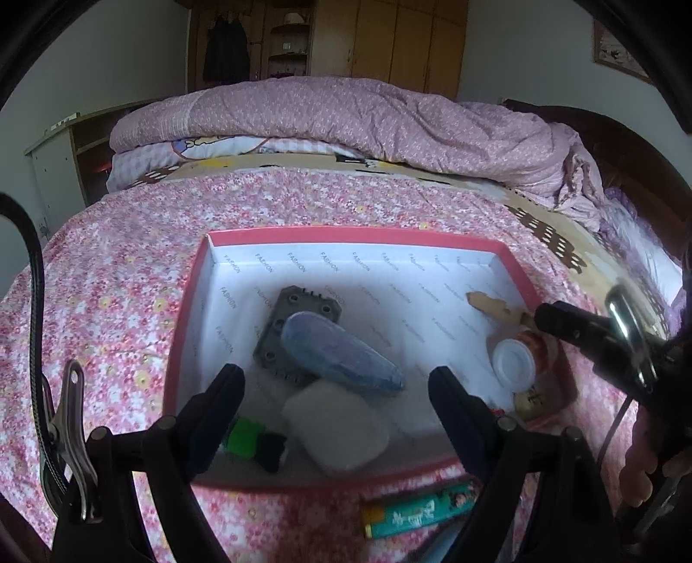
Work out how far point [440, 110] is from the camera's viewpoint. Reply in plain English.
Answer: From where the picture was taken, point [440, 110] is about 54.1 cm away.
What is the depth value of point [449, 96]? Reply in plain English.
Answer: In camera coordinates, point [449, 96] has a depth of 212.2 cm.
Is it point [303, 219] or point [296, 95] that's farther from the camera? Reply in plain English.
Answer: Between point [303, 219] and point [296, 95], the more distant from the lens is point [296, 95].
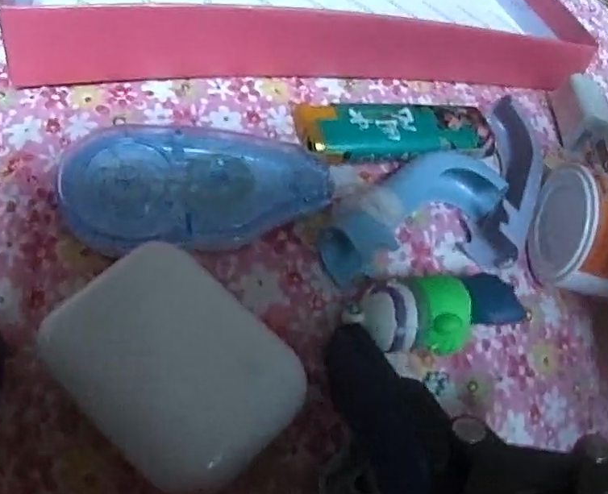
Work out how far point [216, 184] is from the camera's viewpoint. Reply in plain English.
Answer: From where the picture was taken, point [216, 184] is about 13.3 cm away.
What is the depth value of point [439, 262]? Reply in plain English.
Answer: In camera coordinates, point [439, 262] has a depth of 15.4 cm.
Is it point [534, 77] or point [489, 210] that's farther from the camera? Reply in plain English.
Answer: Between point [534, 77] and point [489, 210], the more distant from the lens is point [534, 77].
